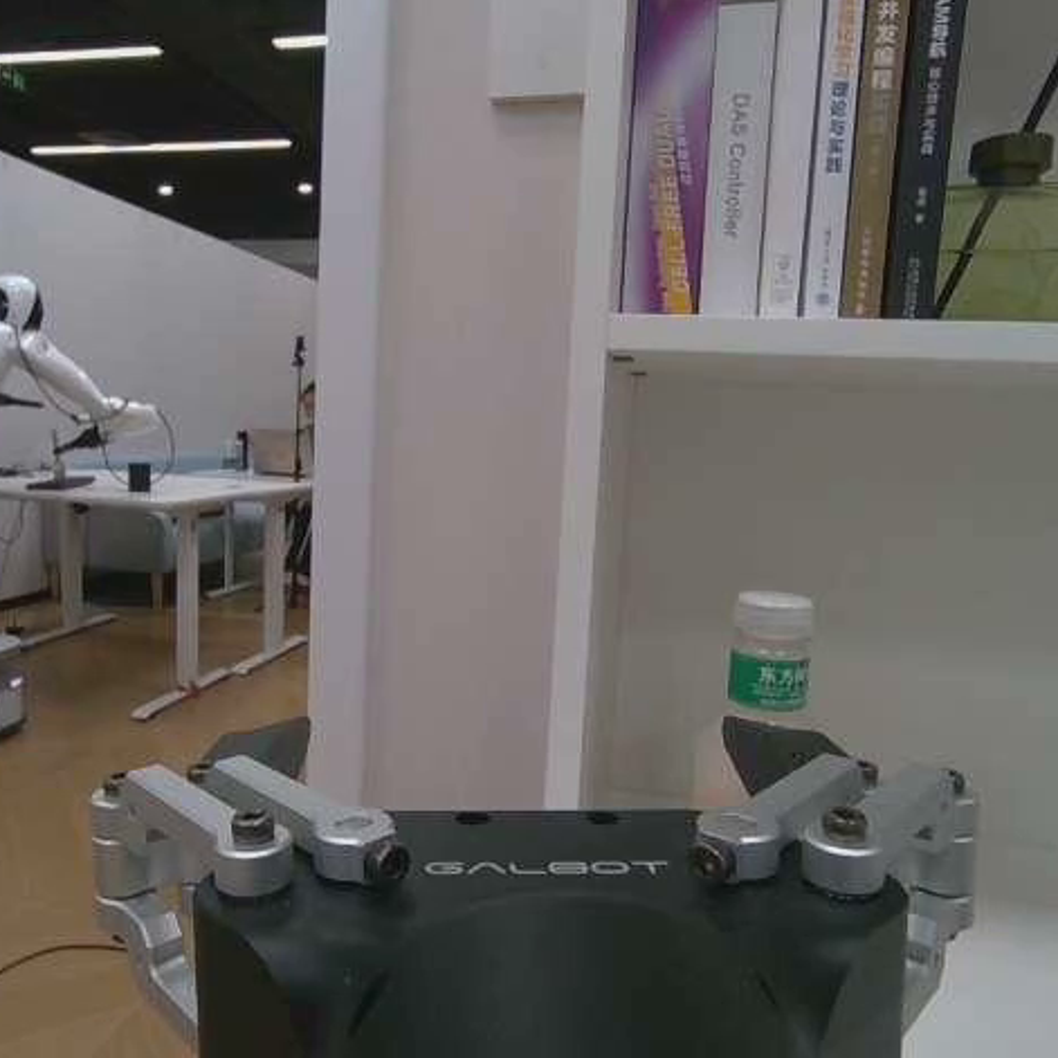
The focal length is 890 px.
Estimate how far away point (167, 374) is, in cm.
537.0
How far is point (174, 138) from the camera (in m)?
6.314
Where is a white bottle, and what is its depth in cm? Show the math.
Pixel: (771, 621)
Edges: (727, 694), (809, 717)
Size in pixels = √((809 - 727)² + (717 - 694)²) = 85 px
True size ≈ 4.4 cm
Depth = focal length × true size / size in pixels = 890 × 4.4 / 85 = 46.1 cm
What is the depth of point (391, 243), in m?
0.723
